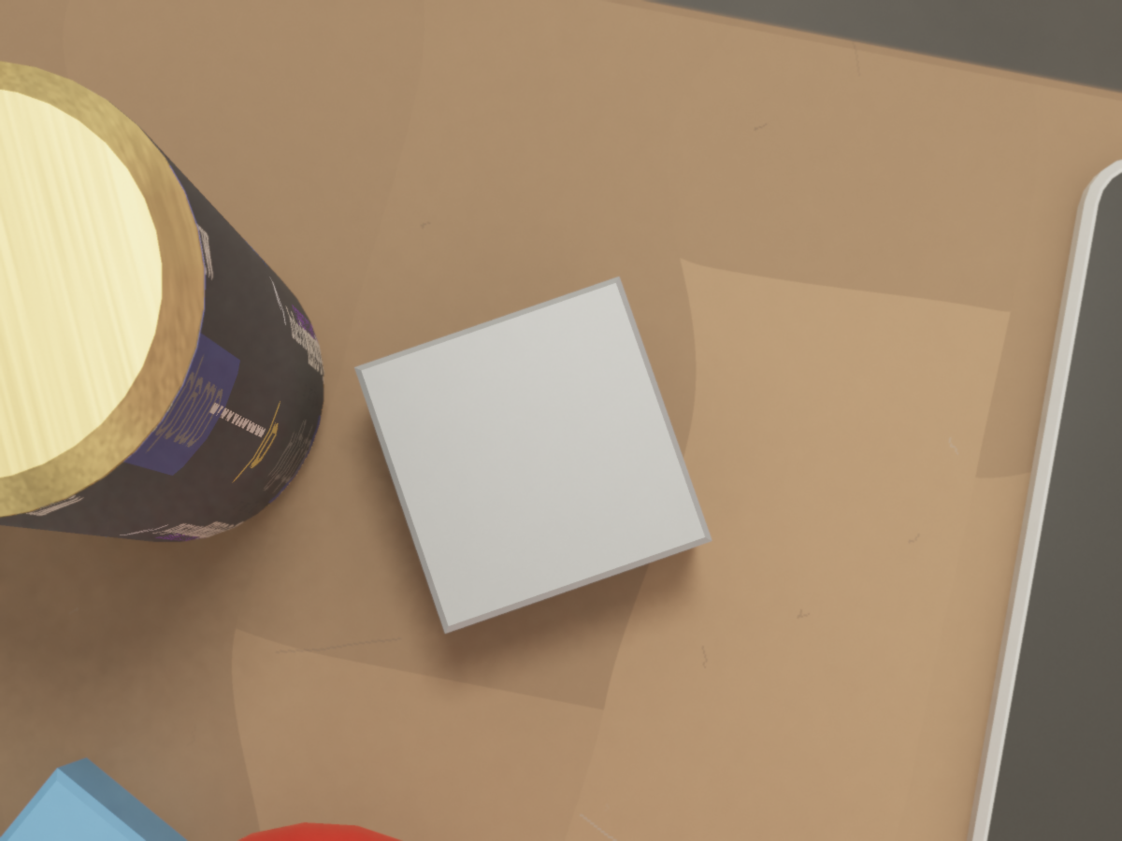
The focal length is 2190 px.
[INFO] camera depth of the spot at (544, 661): 14.8 in.
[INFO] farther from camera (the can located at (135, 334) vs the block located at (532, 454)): The block.
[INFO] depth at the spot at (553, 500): 13.2 in.
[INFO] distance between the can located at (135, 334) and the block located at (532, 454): 4.0 in.
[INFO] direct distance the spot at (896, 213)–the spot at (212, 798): 6.1 in.
